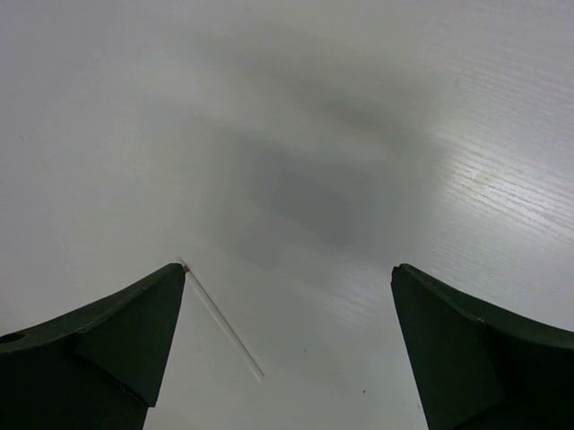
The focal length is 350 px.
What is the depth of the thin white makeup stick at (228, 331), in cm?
30.7
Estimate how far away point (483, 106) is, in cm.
21.8
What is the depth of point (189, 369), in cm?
33.1
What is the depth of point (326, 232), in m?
0.27
